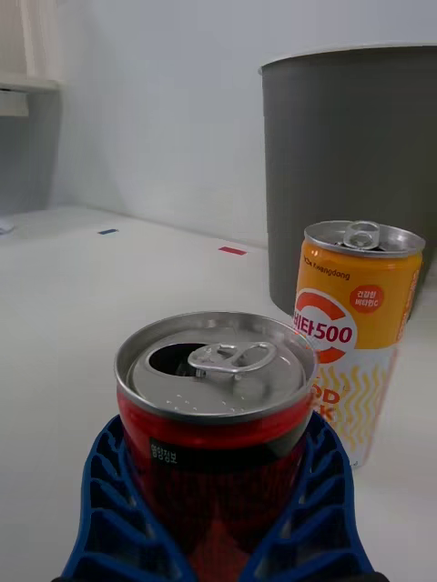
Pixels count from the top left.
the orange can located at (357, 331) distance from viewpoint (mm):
155
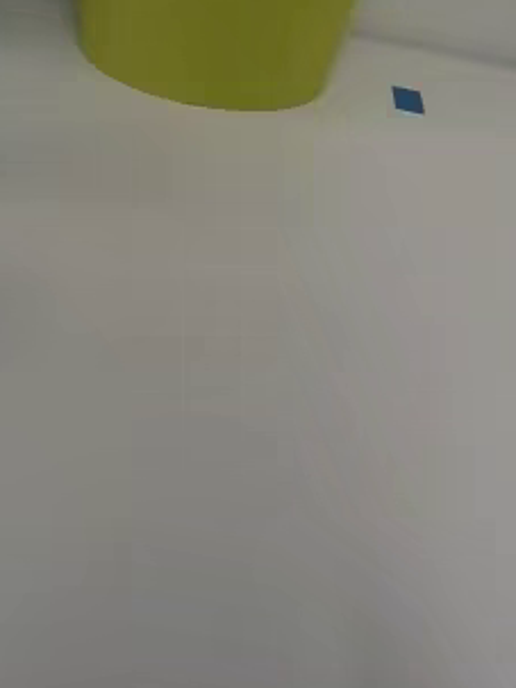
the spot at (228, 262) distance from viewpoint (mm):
371
